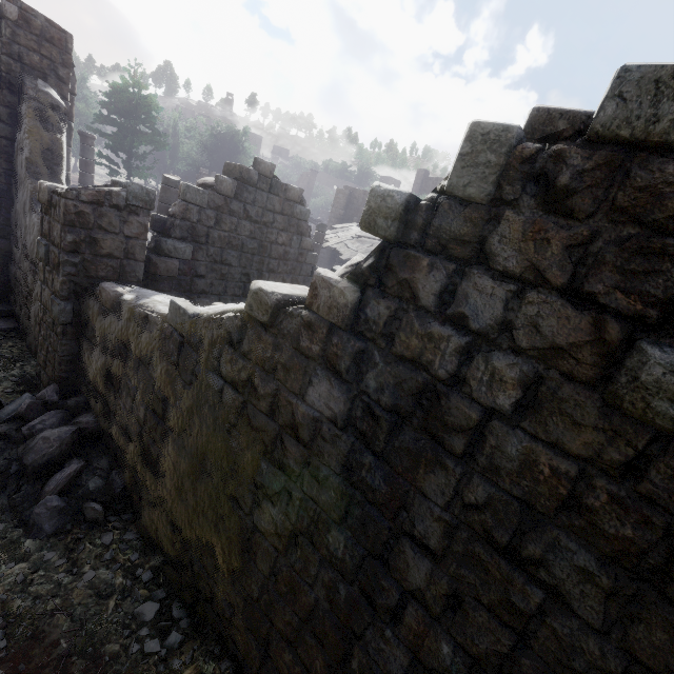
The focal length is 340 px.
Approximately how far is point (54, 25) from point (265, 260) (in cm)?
747

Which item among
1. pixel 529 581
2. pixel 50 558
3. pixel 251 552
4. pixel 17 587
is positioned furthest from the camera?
pixel 50 558

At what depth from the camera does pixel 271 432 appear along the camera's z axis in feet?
11.5

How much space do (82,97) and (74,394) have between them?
5613 cm

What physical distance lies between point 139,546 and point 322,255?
80.3 ft

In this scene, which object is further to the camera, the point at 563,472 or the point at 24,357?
the point at 24,357

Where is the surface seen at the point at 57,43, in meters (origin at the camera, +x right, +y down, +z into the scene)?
(-7.01, -7.35, 8.45)

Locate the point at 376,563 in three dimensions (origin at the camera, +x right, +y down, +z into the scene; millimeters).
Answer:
(331, 1903, 2826)

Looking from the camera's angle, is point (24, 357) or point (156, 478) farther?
point (24, 357)

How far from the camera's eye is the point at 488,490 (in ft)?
7.32

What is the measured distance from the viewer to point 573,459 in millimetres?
1929

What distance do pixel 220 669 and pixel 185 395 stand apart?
3.30m

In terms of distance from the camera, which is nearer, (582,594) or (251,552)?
(582,594)

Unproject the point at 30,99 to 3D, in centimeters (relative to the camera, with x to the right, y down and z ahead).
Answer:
(-718, -556, 789)

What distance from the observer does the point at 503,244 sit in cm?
209

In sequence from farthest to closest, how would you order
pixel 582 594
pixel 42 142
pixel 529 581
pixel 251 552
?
pixel 42 142 → pixel 251 552 → pixel 529 581 → pixel 582 594

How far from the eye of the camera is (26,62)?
26.9ft

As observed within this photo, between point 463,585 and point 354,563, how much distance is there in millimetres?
989

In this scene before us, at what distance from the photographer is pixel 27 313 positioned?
28.5ft

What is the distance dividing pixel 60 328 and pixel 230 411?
4.61 metres

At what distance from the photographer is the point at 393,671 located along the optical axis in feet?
9.13

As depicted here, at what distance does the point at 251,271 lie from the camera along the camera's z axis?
31.0 feet

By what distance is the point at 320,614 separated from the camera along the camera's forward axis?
3.24 m
